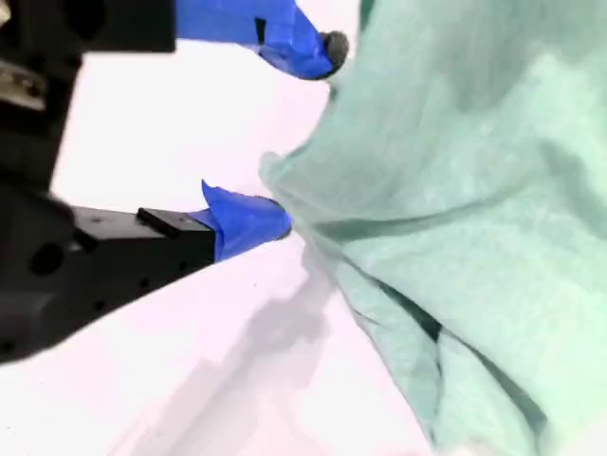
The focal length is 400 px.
Which is nearest the camera out of the spot at pixel 163,79 and the spot at pixel 356,427?
1: the spot at pixel 356,427 2: the spot at pixel 163,79
1
Does the spot at pixel 212,121 or the spot at pixel 328,356 sit farther from the camera?
1: the spot at pixel 212,121 2: the spot at pixel 328,356
1
Of the spot at pixel 414,351 and the spot at pixel 198,387, which lies nearer to the camera?
1: the spot at pixel 198,387 2: the spot at pixel 414,351
2
Guess how far the spot at pixel 352,442 is from the lens.
1: 7.7 centimeters 2: 35.8 centimeters 3: 16.7 centimeters
3
Could you work out the distance between the spot at pixel 212,121 and the spot at pixel 163,79?
1: 8.8 centimeters 2: 2.7 centimeters 3: 4.9 centimeters
1
Please compute the straight-line distance between the spot at pixel 356,427 and the spot at pixel 414,351.
1: 4.6 centimeters 2: 8.8 centimeters 3: 16.9 centimeters
1
